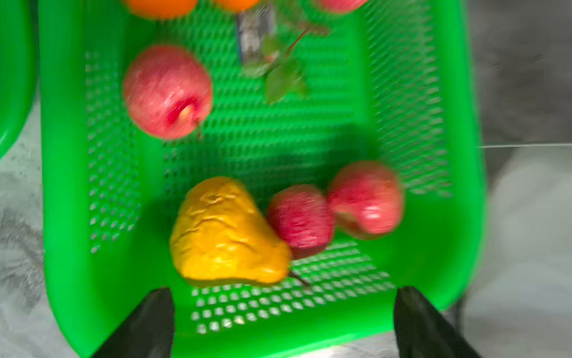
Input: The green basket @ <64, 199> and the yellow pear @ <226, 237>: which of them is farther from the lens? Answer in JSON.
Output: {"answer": "yellow pear"}
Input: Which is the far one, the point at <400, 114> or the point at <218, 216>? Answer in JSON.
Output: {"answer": "point at <400, 114>"}
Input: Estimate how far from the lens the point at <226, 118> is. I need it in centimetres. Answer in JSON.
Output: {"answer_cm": 27.6}
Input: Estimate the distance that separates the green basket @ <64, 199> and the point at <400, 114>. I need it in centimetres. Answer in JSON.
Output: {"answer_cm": 23.8}
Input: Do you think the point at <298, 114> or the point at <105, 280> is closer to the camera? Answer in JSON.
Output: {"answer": "point at <105, 280>"}
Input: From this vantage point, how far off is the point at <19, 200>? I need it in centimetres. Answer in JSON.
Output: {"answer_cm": 25.0}
